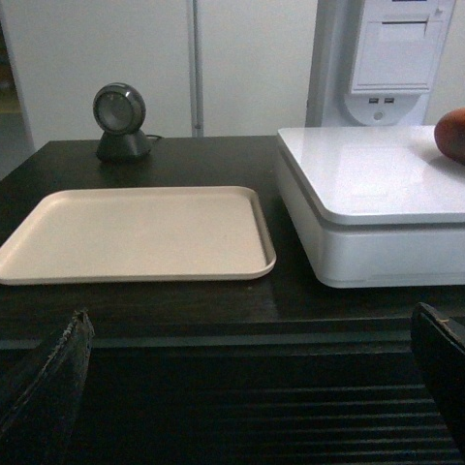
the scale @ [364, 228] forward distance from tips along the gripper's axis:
8.5 in
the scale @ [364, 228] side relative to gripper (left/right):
right
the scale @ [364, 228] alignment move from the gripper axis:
right by 4.7 in and down by 3.5 in
